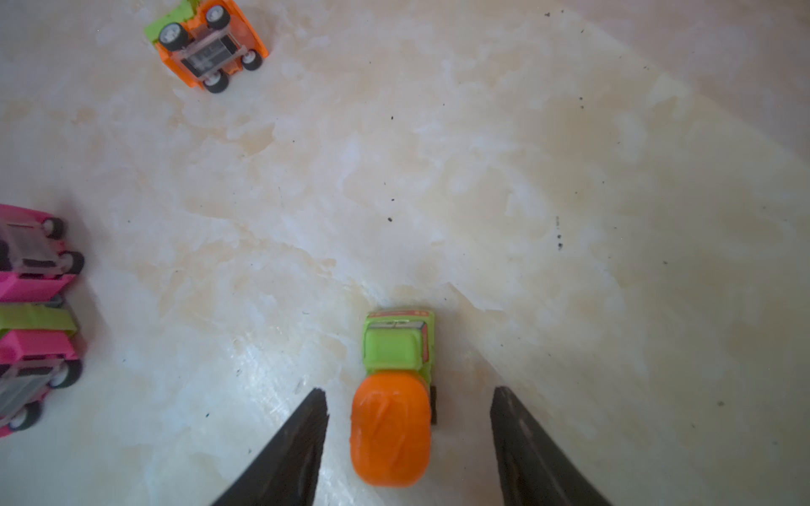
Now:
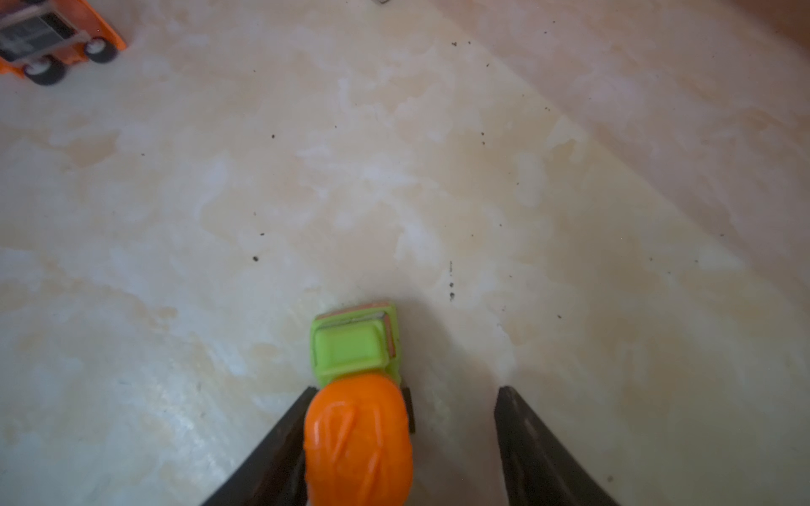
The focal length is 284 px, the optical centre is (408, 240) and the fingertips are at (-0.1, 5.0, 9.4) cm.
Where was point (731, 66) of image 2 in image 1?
out of view
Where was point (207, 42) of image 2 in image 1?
[329, 42]
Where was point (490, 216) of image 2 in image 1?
[592, 174]
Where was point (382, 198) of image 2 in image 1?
[490, 164]
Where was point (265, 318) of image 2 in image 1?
[403, 265]
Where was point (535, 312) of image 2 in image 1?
[641, 258]
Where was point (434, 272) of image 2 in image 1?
[543, 226]
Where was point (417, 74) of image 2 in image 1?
[514, 48]
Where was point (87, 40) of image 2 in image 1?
[245, 53]
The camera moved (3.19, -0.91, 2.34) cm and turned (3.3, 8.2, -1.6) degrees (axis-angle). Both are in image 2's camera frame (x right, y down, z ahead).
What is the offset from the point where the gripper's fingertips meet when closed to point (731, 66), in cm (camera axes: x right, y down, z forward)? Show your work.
Match in image 1: out of view, so can't triangulate
Depth by eye ~ 15.3 cm
Right of the camera ~ 17.5 cm
Down from the camera ~ -8.8 cm
From the fingertips = (right, down, depth) - fingertips = (17.5, -8.8, 15.3) - (-0.1, 5.0, 9.4) = (17.6, -13.8, 5.9) cm
If I closed now, would that point be between the fingertips? no
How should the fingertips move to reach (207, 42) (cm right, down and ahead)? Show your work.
Match in image 1: (329, 42)
Lens distortion: small
Corrected for the turn = (329, 42) rotated by (-3.3, -8.2, 1.6) degrees = (293, 54)
Disparity in x = 293 - 207 = 86 px
Pixels from centre = 293 - 408 = -115 px
Depth = (focal length * move right - pixels from centre * move ahead) / disparity = (284 * 3.19 - (-115) * 2.34) / 86 = (905.96 - (-269.1)) / 86 = 1175.06 / 86 = 13.7 cm
Right of the camera ~ -9.8 cm
Down from the camera ~ -9.0 cm
From the fingertips = (right, down, depth) - fingertips = (-9.8, -9.0, 13.7) - (-0.1, 5.0, 9.4) = (-9.7, -14.0, 4.3) cm
If I closed now, would that point be between the fingertips? no
